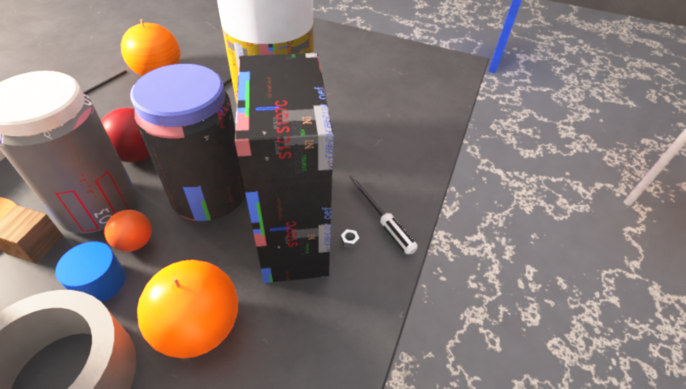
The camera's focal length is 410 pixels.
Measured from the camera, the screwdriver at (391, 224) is 0.419 m away.
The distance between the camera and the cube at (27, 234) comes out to 0.372 m.
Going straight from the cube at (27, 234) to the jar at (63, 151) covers 0.097 m.
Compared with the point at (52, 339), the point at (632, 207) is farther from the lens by 1.234 m.
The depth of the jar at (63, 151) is 0.338 m.
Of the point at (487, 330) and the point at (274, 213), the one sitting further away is the point at (487, 330).
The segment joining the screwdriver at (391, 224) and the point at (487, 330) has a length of 0.965 m.
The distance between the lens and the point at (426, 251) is 0.418 m.
